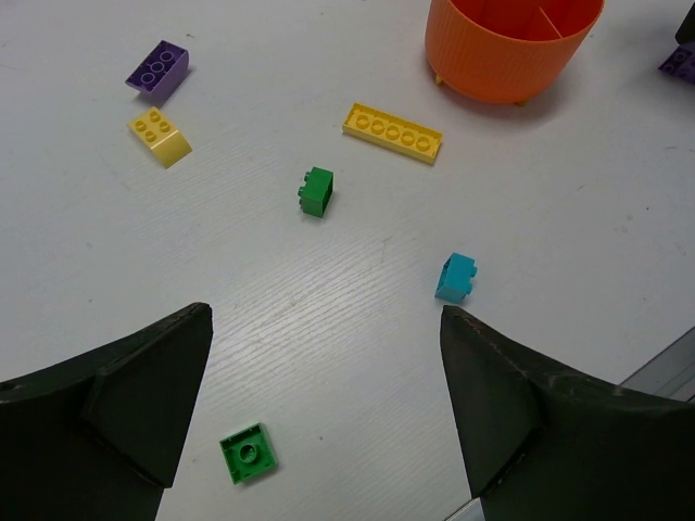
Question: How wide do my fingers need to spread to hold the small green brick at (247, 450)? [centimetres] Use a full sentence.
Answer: Measured across, the small green brick at (247, 450) comes to 3.3 cm.

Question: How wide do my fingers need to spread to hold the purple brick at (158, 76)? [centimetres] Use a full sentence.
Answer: Measured across, the purple brick at (158, 76) comes to 4.1 cm.

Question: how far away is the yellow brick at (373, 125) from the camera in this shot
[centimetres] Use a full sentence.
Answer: The yellow brick at (373, 125) sits 42.6 cm from the camera.

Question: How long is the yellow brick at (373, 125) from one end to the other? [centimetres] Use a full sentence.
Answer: The span of the yellow brick at (373, 125) along its longest direction is 9.5 cm.

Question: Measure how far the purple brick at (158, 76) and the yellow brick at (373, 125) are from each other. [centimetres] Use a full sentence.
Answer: Measured in 3D, the distance from the purple brick at (158, 76) to the yellow brick at (373, 125) is 22.2 cm.

